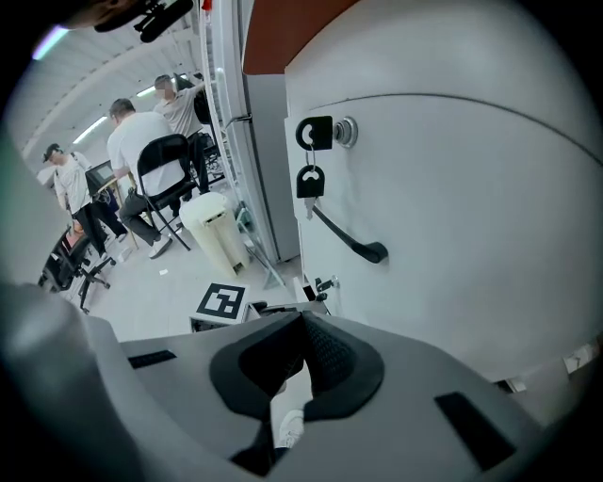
[INFO] the surface at (371, 124) distance to camera (millimetres): 61
[INFO] nearer to lens (the surface at (400, 299) / the surface at (191, 321)): surface at (400, 299)
[INFO] camera depth of the surface at (366, 177) (millimetres): 81
[INFO] range to the surface at (260, 241) (millimetres): 686
[INFO] depth of the surface at (366, 121) (millimetres): 63
[INFO] camera depth of the surface at (360, 230) (millimetres): 106
